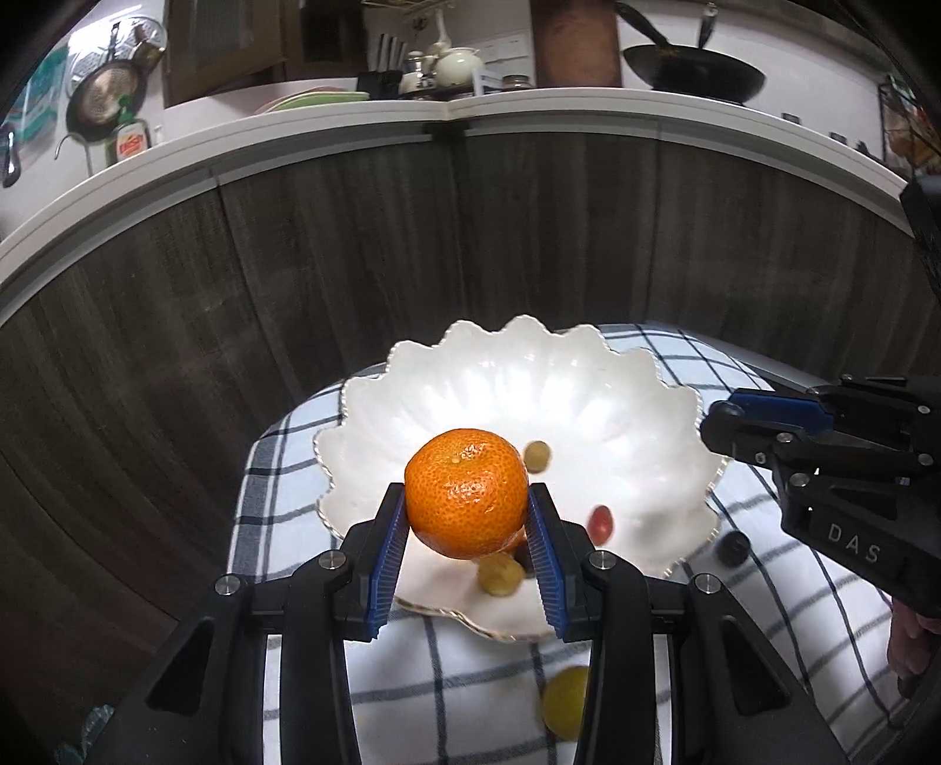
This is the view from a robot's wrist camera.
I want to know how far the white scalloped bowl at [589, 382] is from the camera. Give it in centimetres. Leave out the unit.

32.2

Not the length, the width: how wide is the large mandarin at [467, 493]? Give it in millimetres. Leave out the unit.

39

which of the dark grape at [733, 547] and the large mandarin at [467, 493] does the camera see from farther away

dark grape

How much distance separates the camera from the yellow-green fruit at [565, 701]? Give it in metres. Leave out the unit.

0.122

